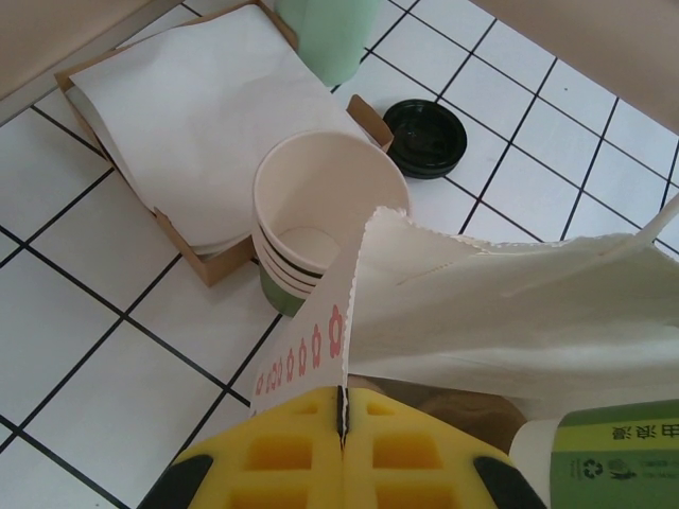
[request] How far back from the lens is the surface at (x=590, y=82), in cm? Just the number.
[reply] 57.2
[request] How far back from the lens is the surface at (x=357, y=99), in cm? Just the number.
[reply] 39.8
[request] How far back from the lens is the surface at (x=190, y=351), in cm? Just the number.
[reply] 33.1
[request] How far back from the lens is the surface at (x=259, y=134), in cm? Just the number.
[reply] 37.5
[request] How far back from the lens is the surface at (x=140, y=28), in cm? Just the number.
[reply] 45.5
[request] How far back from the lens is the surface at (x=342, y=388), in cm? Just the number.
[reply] 9.0
